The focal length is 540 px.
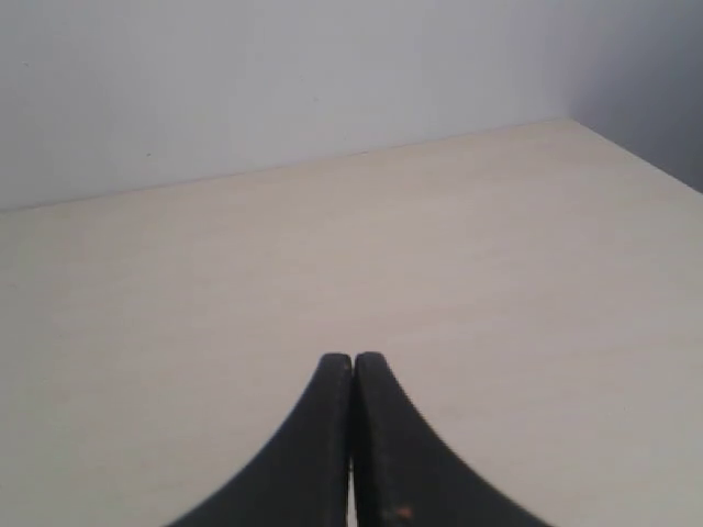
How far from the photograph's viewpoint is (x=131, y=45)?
1.928 ft

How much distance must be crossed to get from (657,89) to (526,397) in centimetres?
60.2

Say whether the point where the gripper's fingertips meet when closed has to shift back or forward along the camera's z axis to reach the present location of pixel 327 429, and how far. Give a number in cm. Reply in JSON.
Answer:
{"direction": "back", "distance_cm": 3.6}

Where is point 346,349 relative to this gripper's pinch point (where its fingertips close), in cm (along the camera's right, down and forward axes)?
(-0.2, 4.7, 27.7)

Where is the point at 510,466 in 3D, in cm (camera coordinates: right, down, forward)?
(9.0, 12.6, 30.8)

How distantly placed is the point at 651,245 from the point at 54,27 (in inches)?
24.22

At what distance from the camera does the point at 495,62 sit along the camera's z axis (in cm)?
68.4

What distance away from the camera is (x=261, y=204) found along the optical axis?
610mm

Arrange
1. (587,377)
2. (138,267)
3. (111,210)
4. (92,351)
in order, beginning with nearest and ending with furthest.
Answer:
(587,377)
(92,351)
(138,267)
(111,210)

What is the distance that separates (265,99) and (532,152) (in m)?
0.330

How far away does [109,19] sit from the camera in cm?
56.8

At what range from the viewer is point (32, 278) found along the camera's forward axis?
0.518 m

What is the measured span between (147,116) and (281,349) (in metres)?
0.374

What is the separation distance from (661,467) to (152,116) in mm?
590

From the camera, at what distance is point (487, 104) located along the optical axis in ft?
2.355

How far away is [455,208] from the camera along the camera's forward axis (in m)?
0.562

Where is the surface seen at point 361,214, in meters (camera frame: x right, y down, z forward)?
(0.012, -0.029, 0.568)

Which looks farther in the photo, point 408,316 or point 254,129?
point 254,129

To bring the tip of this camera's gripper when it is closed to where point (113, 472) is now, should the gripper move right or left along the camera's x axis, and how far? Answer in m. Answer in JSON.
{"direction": "left", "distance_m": 0.140}

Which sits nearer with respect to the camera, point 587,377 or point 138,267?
point 587,377

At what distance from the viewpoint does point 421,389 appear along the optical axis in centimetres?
36.0

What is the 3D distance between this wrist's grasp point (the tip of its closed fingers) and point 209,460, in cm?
24.6

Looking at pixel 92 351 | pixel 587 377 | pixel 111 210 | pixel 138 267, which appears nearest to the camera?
pixel 587 377

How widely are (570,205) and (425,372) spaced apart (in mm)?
274

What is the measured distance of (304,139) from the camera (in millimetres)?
694

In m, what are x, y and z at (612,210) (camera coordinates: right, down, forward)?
(0.256, -0.031, 0.532)

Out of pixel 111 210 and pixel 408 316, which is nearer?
pixel 408 316
